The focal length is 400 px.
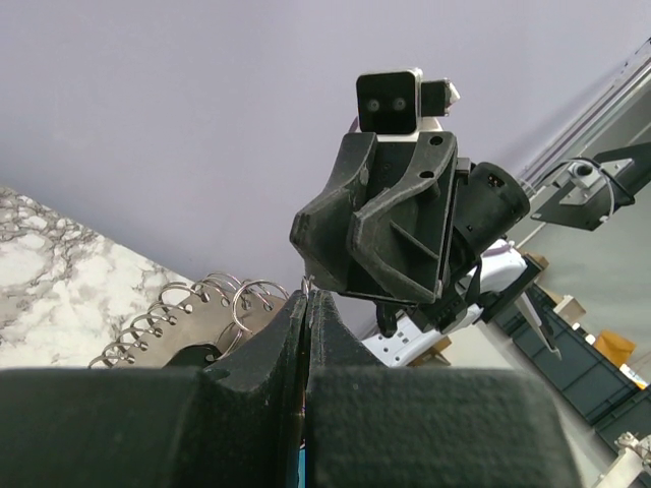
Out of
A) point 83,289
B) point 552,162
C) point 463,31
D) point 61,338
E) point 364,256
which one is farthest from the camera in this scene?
point 552,162

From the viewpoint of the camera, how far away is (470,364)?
2591 millimetres

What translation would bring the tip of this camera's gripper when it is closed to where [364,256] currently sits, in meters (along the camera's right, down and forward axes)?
(0.021, -0.016, 0.004)

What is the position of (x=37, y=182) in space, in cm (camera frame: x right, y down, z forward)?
(-42.0, -9.6, 56.7)

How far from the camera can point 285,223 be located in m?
0.716

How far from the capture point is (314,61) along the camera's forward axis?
1.923 ft

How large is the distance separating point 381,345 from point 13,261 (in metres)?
0.441

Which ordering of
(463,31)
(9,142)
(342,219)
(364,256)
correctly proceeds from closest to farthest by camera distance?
1. (364,256)
2. (342,219)
3. (9,142)
4. (463,31)

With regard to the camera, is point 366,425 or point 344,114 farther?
point 344,114

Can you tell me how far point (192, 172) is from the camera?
62.6 cm

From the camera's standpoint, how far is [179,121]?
0.582m

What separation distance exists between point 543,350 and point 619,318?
521mm

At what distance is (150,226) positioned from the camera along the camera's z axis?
0.648m

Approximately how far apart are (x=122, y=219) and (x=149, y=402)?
2.222 ft

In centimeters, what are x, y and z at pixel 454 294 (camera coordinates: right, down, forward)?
(10.6, 3.8, 34.0)

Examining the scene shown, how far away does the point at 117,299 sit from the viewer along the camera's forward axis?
512 mm

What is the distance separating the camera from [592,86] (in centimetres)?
73.1

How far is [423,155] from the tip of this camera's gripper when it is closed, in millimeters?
116

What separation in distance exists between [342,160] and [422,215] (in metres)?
0.058

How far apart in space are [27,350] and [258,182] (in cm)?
39.3

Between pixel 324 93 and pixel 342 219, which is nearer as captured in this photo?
pixel 342 219

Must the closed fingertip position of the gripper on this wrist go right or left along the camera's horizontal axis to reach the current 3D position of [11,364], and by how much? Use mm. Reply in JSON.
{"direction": "left", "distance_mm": 279}

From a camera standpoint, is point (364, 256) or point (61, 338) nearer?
point (364, 256)

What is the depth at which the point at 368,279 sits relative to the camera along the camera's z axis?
0.214 metres

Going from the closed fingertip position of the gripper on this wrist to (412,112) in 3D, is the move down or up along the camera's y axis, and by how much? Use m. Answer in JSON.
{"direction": "up", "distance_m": 0.109}

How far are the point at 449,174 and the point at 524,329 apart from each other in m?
2.493

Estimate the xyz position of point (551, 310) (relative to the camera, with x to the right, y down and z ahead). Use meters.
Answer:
(1.321, 0.363, 2.349)
